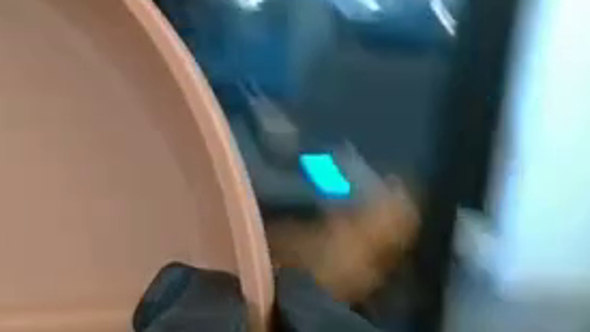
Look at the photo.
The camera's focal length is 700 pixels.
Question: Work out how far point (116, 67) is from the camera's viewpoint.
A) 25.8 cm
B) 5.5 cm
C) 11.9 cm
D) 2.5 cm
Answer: C

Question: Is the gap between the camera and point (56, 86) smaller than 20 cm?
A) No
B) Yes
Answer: B

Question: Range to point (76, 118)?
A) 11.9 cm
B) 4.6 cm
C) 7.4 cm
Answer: A

